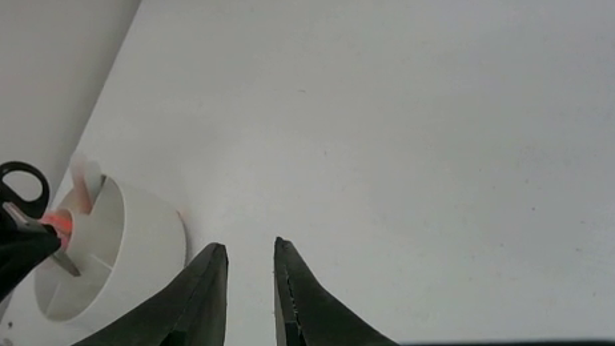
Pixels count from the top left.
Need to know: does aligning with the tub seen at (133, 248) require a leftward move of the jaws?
yes

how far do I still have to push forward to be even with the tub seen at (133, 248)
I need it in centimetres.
17.6

